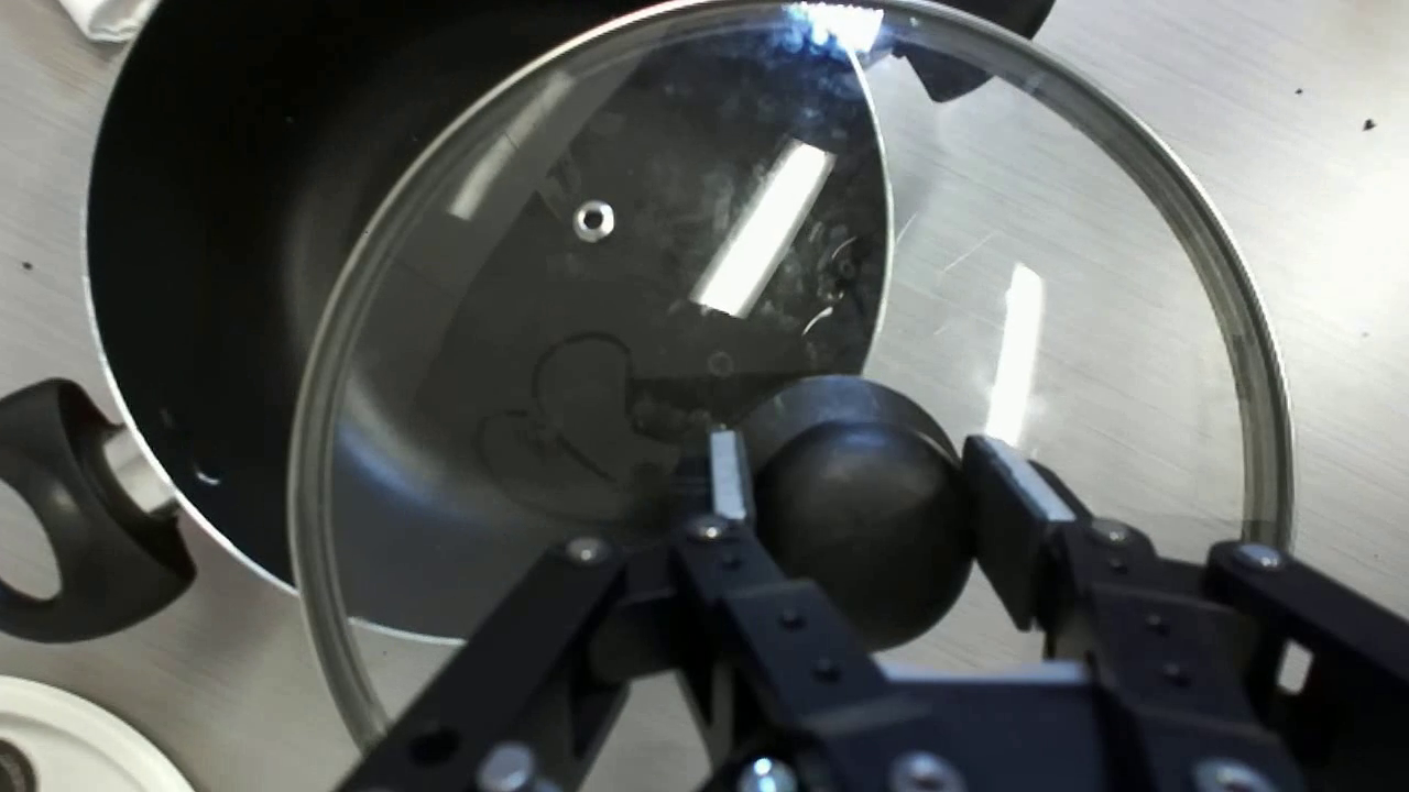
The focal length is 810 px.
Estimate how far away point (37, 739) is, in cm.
36.1
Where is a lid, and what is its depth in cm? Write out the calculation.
Location: (775, 194)
Opposite edges: (296, 420), (1220, 221)
Span in pixels = √((1220 - 296)² + (420 - 221)²) = 945 px
Actual span ≈ 23.7 cm
Distance from the camera = focal length · actual span / span in pixels = 810 · 23.7 / 945 = 20.3 cm
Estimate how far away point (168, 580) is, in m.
0.265
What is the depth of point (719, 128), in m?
0.198
